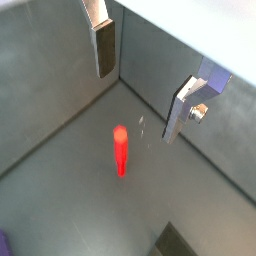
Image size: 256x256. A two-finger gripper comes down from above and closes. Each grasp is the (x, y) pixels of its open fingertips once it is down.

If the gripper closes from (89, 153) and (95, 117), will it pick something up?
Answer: No

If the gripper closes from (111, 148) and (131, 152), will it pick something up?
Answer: Yes

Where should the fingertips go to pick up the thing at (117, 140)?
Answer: [[108, 149], [133, 148]]

